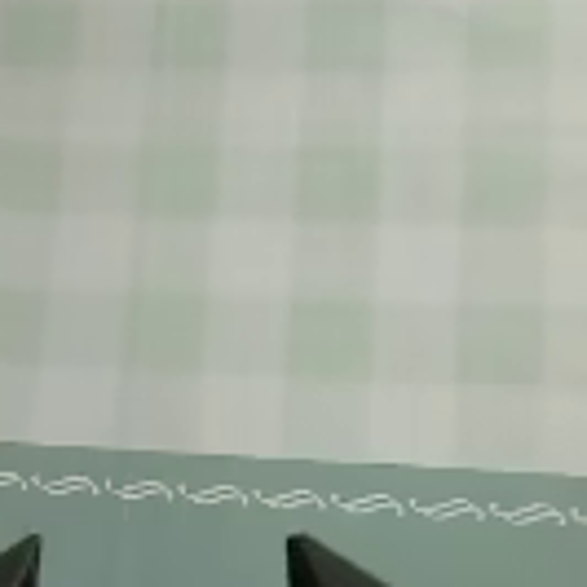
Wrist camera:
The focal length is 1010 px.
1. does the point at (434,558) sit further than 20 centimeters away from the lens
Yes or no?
Yes
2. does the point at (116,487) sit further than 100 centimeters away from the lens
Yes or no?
No
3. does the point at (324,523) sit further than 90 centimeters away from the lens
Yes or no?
No
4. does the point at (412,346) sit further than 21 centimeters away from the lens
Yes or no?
Yes
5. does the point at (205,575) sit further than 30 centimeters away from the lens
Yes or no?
Yes
